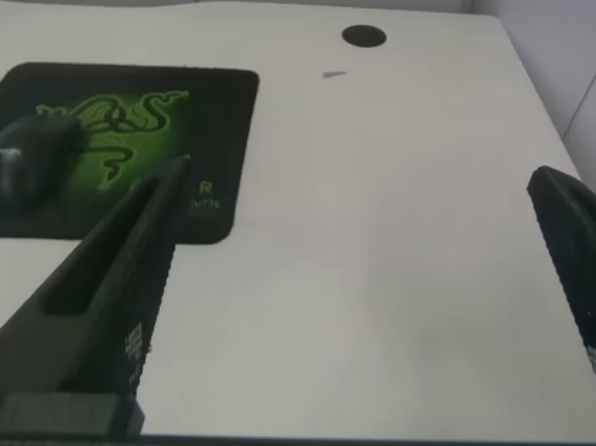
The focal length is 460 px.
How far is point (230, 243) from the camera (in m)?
0.362
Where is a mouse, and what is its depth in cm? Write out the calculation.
Position in the image: (31, 151)
Edges: (2, 210), (49, 116)
Size in pixels = sqrt((49 - 2)^2 + (210 - 116)^2) = 105 px
True size: about 9.5 cm
Distance = focal length * true size / size in pixels = 460 * 9.5 / 105 = 41.6 cm
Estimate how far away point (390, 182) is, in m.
0.417
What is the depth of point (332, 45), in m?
0.580
